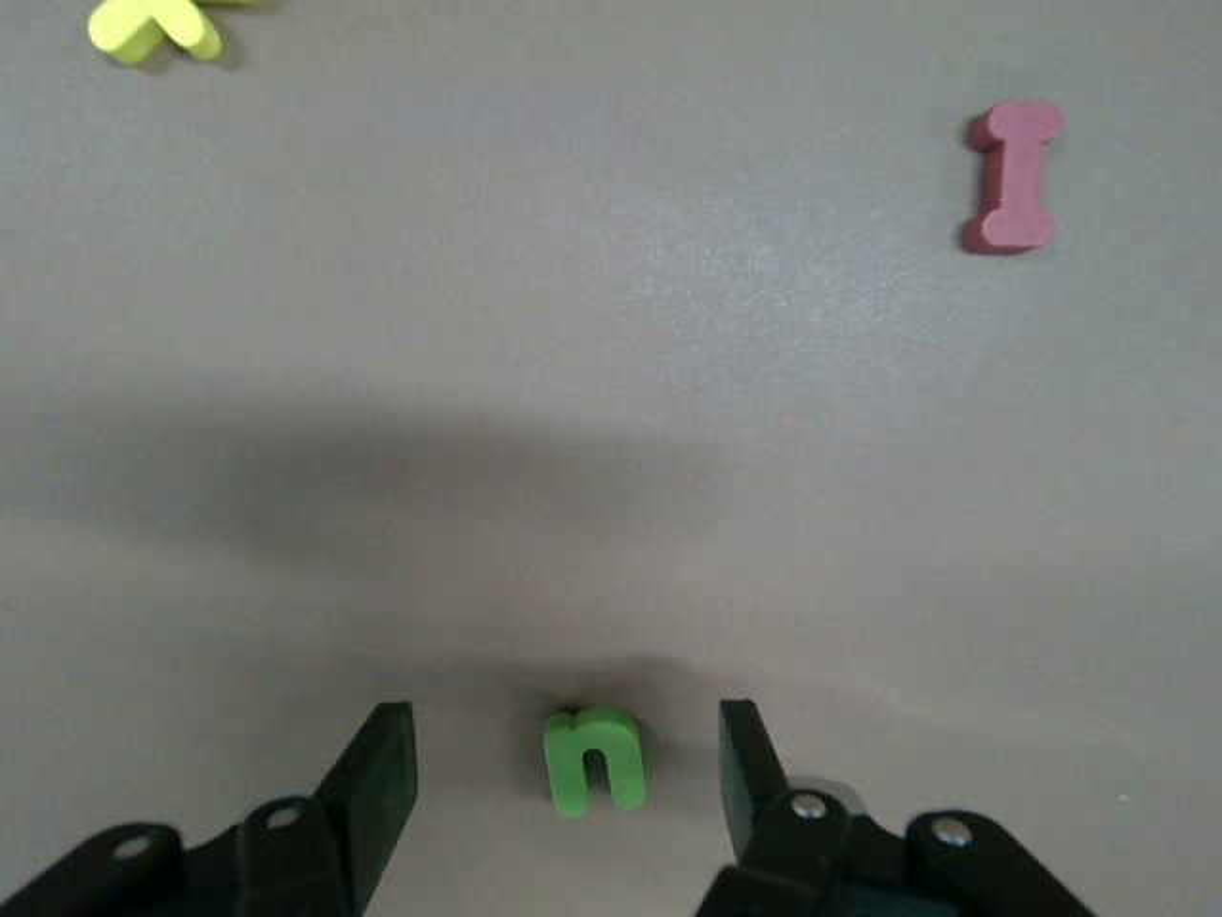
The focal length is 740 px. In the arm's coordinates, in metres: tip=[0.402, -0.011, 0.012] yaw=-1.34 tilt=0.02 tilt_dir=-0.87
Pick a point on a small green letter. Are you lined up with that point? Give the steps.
Small green letter: at (594, 726)
Spot straight below the gripper: (569, 692)
Offset right in the picture ~ 0.006 m
Offset up in the picture ~ -0.005 m
Picture right, in the arm's axes = (cos(yaw), sin(yaw)) = (cos(-1.34), sin(-1.34)) = (0.229, -0.973)
Picture up, in the arm's axes = (-sin(yaw), cos(yaw)) = (0.973, 0.229)
Move = offset right * picture right + offset up * picture up = 0.006 * (0.229, -0.973) + (-0.005) * (0.973, 0.229) = (-0.003, -0.007) m
New position = tip + move = (0.402, -0.011) + (-0.003, -0.007) = (0.399, -0.018) m
Distance to move = sqrt((-0.003)**2 + (-0.007)**2) = 0.008 m
Lined up (within 0.02 m)? 0.008 < 0.02, so yes
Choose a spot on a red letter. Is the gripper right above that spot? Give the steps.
Red letter: at (1012, 176)
Spot straight below the gripper: (569, 692)
Offset right in the picture ~ 0.102 m
Offset up in the picture ~ 0.122 m
Picture right, in the arm's axes = (cos(yaw), sin(yaw)) = (cos(-1.34), sin(-1.34)) = (0.229, -0.973)
Picture up, in the arm's axes = (-sin(yaw), cos(yaw)) = (0.973, 0.229)
Move = offset right * picture right + offset up * picture up = 0.102 * (0.229, -0.973) + 0.122 * (0.973, 0.229) = (0.142, -0.071) m
New position = tip + move = (0.402, -0.011) + (0.142, -0.071) = (0.544, -0.082) m
Distance to move = sqrt(0.142**2 + (-0.071)**2) = 0.159 m
Lined up (within 0.02 m)? 0.159 >= 0.02, so no
